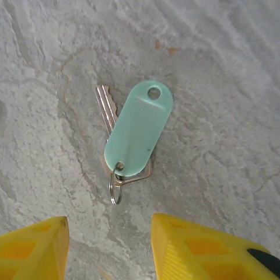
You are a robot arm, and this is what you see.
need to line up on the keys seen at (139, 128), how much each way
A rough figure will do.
Move the gripper 1 inch to the right and 1 inch up.
